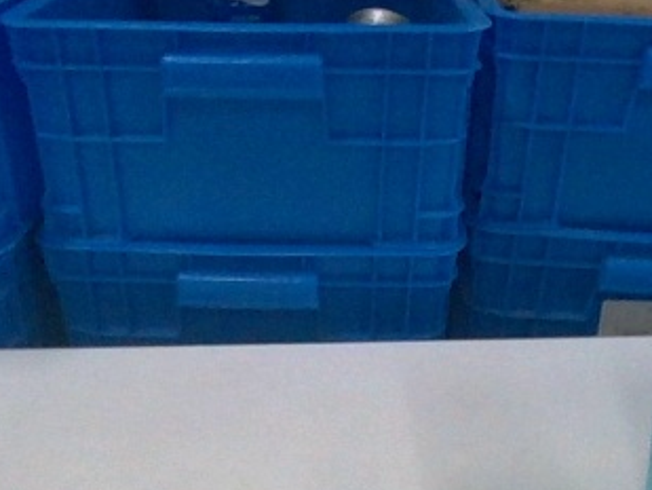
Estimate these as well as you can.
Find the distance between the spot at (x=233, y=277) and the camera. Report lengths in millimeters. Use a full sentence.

The picture puts the spot at (x=233, y=277) at a depth of 621 millimetres.

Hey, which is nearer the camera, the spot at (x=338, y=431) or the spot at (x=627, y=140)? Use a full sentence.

Between the spot at (x=338, y=431) and the spot at (x=627, y=140), the one that comes first in depth is the spot at (x=338, y=431).

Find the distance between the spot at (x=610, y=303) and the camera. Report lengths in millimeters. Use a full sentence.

The spot at (x=610, y=303) has a depth from the camera of 680 millimetres.

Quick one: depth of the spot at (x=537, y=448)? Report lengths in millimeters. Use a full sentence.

The camera sees the spot at (x=537, y=448) at a depth of 493 millimetres.

